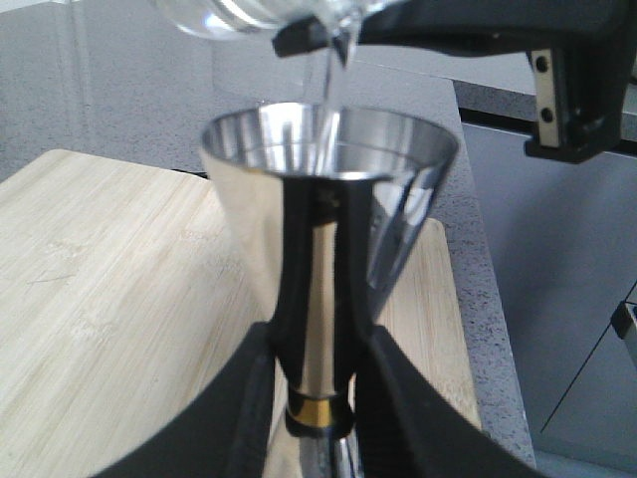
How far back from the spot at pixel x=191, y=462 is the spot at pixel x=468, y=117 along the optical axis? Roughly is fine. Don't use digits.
Seventy centimetres

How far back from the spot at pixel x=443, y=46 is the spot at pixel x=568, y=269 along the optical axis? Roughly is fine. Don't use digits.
Seventy centimetres

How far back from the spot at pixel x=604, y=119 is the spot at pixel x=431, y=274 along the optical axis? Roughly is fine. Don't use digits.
Fourteen centimetres

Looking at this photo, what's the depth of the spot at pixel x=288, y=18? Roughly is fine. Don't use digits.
Ten centimetres

